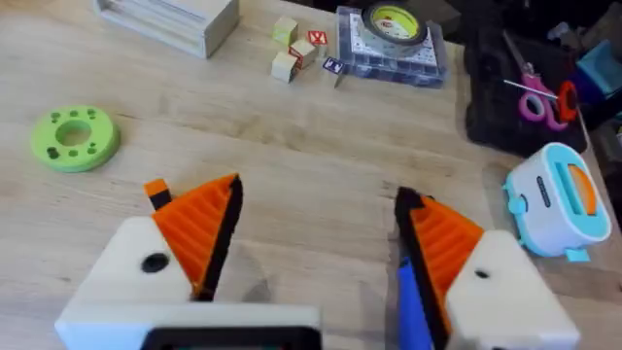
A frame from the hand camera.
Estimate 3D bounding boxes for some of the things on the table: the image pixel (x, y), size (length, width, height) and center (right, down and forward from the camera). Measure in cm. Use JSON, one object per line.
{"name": "green plastic disc", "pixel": [69, 138], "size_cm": [8.8, 8.6, 2.1], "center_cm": [-28.0, -4.1, 43.1]}
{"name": "blue plastic object", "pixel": [517, 205], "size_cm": [2.3, 1.0, 4.0], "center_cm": [27.9, 4.7, 49.2]}
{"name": "wooden letter block", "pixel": [283, 65], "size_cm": [3.3, 2.6, 3.2], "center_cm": [-4.1, -16.1, 54.1]}
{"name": "wooden letter block", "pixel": [333, 66], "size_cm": [3.0, 2.7, 3.1], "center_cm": [3.3, -15.9, 55.7]}
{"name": "wooden letter block", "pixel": [302, 50], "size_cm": [3.6, 3.3, 3.2], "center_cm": [-1.5, -18.8, 56.2]}

